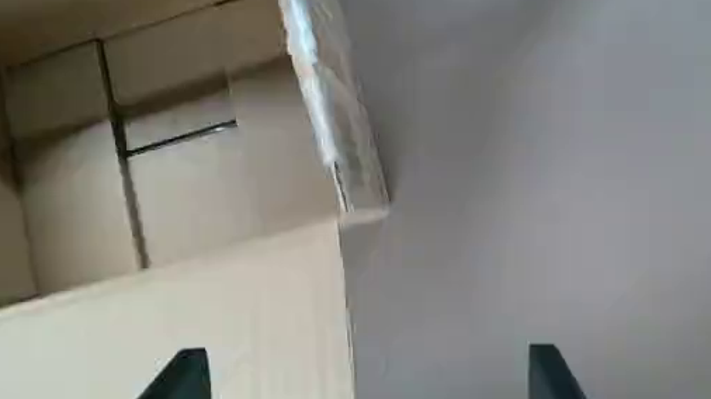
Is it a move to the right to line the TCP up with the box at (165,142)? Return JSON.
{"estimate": false}
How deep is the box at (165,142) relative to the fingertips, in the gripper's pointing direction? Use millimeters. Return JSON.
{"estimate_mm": 346}
